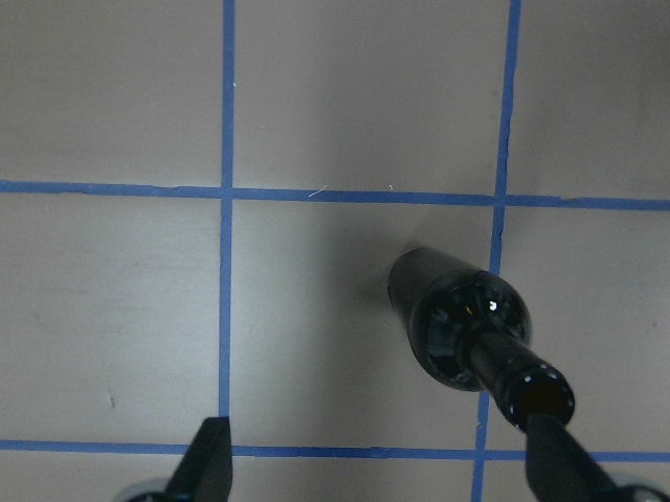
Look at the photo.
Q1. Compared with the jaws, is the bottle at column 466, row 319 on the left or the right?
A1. right

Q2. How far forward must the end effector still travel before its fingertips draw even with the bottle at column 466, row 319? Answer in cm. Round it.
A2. 10 cm

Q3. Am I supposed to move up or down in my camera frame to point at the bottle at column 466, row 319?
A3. up

